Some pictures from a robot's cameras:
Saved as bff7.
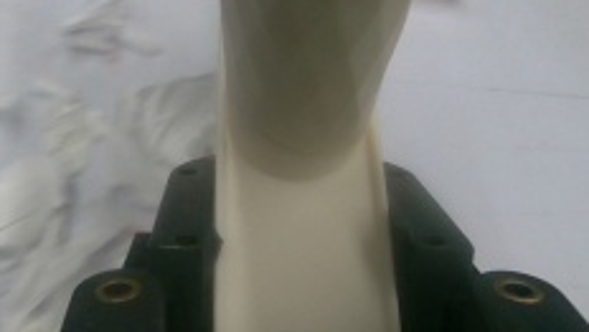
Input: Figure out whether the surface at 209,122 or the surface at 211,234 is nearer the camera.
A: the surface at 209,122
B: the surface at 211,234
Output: B: the surface at 211,234
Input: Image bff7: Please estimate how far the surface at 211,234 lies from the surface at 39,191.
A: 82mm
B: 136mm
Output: A: 82mm
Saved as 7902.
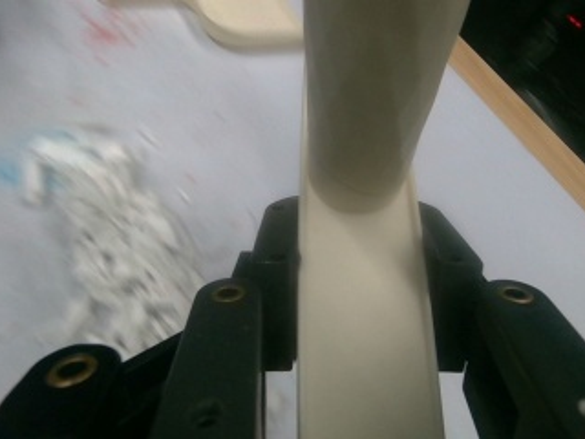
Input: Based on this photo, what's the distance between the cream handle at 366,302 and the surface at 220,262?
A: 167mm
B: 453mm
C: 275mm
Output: A: 167mm
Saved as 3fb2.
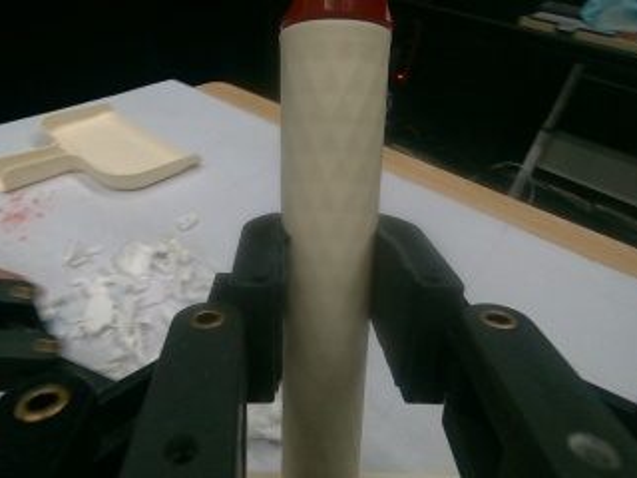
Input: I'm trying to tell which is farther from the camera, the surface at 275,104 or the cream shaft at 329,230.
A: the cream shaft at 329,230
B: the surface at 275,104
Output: B: the surface at 275,104
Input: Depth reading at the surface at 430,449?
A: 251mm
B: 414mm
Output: A: 251mm
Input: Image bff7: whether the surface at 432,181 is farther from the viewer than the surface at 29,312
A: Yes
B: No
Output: A: Yes
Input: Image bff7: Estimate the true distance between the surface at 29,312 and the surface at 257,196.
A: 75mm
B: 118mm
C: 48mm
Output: A: 75mm
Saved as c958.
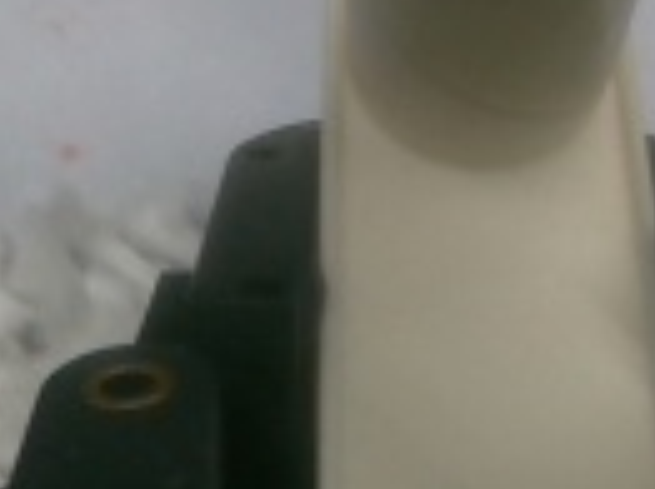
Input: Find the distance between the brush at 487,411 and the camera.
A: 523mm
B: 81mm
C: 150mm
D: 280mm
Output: B: 81mm
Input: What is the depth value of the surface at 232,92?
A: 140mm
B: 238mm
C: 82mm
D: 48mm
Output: B: 238mm
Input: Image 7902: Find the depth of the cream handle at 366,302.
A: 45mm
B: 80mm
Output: B: 80mm
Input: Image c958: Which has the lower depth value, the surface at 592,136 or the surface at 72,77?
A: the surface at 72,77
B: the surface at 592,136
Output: B: the surface at 592,136
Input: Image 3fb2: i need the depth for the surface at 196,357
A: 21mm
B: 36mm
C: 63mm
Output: C: 63mm
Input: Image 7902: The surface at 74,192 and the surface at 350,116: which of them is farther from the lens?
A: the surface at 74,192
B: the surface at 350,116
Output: A: the surface at 74,192
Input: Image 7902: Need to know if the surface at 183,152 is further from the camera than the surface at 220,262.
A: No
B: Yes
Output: B: Yes
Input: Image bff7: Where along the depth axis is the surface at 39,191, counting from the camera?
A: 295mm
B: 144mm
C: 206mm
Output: B: 144mm
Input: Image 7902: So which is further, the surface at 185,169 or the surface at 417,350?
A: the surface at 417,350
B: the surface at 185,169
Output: B: the surface at 185,169
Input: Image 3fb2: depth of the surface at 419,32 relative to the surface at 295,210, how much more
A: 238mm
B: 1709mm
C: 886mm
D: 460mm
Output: B: 1709mm
